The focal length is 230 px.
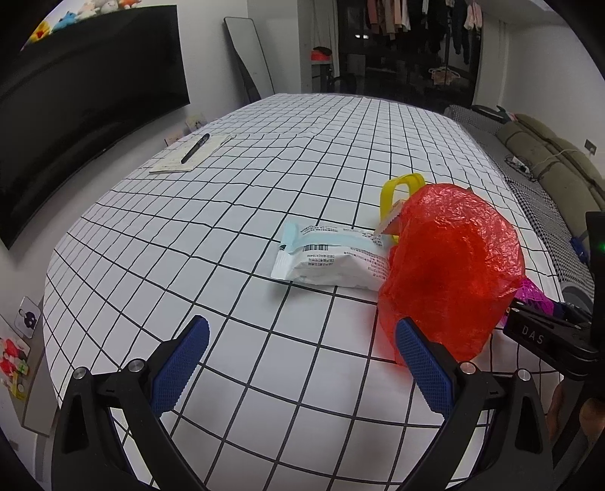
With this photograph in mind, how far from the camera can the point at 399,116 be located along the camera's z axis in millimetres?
620

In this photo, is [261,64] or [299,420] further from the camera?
[261,64]

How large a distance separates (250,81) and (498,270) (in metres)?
2.412

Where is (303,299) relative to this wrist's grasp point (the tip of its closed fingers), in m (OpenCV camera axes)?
(0.001, 0.005, 0.063)

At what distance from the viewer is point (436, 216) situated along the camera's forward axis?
0.376ft

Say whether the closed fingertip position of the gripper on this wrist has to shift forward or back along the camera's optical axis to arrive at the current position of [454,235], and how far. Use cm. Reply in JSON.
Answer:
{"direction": "back", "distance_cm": 2.4}

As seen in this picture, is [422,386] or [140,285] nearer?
[422,386]

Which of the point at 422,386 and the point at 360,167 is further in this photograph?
the point at 360,167

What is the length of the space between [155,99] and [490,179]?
1593 mm

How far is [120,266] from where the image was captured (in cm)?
22.4

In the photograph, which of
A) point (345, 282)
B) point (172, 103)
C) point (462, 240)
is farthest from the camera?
point (172, 103)

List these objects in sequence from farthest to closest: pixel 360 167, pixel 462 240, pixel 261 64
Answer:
1. pixel 261 64
2. pixel 360 167
3. pixel 462 240

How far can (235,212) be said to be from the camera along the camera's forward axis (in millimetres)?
278

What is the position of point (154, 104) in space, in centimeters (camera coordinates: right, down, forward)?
(-87.9, -87.9, 95.1)

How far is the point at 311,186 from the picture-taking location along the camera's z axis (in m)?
0.311

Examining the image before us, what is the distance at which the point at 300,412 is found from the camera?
0.131 metres

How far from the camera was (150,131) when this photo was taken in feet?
3.501

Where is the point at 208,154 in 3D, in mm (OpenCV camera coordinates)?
(-194, -202, 418)

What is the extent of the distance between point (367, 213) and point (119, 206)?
41.9 cm

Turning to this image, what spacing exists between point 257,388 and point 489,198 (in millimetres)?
435

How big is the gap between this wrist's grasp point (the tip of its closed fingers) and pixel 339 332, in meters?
0.057

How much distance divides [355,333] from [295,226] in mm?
114

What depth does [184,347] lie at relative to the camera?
0.270ft

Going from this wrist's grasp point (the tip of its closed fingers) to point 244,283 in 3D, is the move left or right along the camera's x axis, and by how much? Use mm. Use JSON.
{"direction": "left", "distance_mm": 53}

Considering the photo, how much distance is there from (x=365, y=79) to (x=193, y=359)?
3.932 metres

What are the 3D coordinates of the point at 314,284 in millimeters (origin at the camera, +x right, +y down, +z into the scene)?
(10, 28, 203)

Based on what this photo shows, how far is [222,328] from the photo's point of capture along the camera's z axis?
176mm
